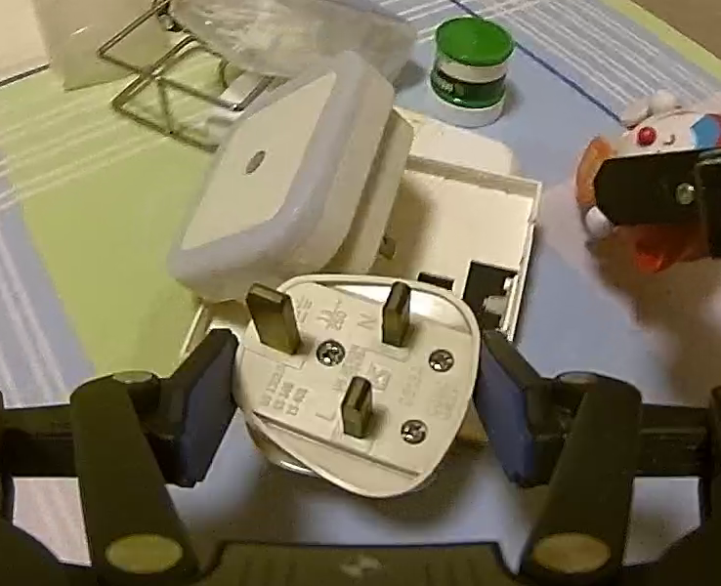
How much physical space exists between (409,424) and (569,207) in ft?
0.479

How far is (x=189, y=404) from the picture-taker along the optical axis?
0.370ft

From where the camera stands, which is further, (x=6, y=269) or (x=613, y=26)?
(x=613, y=26)

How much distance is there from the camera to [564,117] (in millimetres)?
287

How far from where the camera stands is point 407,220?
0.232 meters

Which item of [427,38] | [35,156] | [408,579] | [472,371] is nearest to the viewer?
[408,579]

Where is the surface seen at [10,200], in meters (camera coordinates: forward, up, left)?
(0.242, 0.030, 0.127)

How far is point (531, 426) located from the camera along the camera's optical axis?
0.355 ft

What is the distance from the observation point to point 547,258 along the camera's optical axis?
240mm

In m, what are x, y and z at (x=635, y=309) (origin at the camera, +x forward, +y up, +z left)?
(0.229, -0.007, -0.090)

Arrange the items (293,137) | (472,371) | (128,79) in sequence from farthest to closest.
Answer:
1. (128,79)
2. (293,137)
3. (472,371)

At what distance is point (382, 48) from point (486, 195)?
0.240ft

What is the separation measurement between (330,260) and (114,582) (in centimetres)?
11.6

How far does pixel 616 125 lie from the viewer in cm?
28.5

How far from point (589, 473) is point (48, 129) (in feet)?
0.827

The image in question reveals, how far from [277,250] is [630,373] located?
119 millimetres

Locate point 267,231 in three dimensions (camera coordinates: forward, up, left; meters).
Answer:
(0.163, 0.014, 0.021)

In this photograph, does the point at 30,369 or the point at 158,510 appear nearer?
the point at 158,510

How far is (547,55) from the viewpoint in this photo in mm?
314

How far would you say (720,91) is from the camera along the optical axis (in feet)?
1.002

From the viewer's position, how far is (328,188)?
0.164m

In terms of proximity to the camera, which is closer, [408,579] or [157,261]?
[408,579]

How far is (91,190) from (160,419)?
16.4cm
